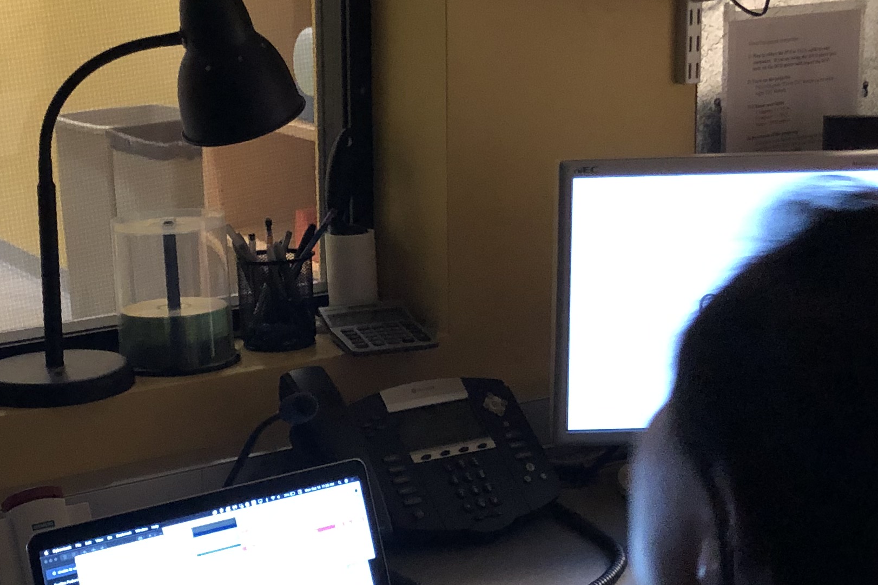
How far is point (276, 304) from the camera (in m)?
2.00
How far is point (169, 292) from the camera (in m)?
1.94
